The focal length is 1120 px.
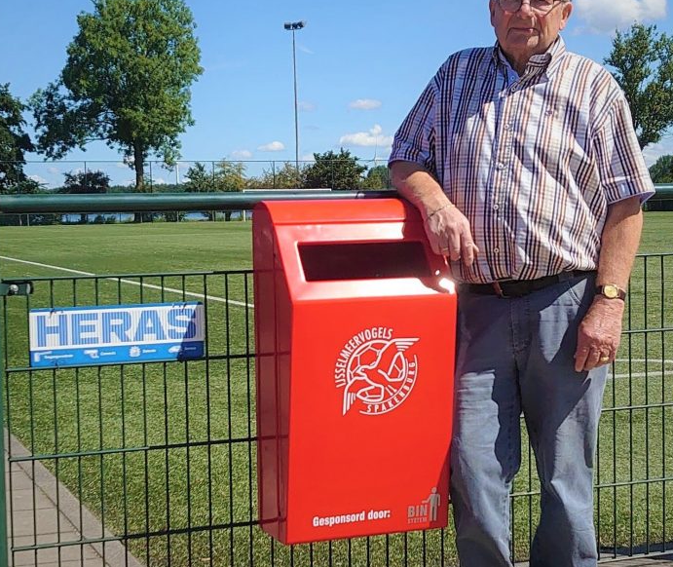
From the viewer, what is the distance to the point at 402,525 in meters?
3.36

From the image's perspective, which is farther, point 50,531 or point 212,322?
point 212,322

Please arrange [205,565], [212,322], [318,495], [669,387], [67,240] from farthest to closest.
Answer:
1. [67,240]
2. [212,322]
3. [669,387]
4. [205,565]
5. [318,495]

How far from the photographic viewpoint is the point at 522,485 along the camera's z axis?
599cm

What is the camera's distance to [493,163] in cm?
340

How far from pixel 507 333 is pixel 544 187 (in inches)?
18.3

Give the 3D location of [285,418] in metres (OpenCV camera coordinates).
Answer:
(-0.14, 0.38, 3.19)

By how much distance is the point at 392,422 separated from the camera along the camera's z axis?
10.7 feet

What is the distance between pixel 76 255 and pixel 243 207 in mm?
26158

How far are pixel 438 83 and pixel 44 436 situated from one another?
4858mm

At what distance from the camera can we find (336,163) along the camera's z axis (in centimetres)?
5229

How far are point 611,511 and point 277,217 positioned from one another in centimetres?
312

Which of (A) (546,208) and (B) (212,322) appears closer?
(A) (546,208)

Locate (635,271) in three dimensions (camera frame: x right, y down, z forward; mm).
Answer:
(4398, -179, 16554)

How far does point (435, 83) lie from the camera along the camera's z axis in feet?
11.8

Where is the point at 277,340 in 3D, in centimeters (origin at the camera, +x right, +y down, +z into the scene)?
(-17, 16, 323)

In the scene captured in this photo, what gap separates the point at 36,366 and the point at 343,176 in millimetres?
48336

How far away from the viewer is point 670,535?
16.8ft

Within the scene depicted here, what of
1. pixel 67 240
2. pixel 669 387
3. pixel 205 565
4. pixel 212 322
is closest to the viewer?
pixel 205 565

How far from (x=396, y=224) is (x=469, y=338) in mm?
459

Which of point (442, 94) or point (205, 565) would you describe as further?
point (205, 565)

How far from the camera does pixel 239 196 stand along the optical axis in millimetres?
3574

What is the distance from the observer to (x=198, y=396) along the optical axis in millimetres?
8696
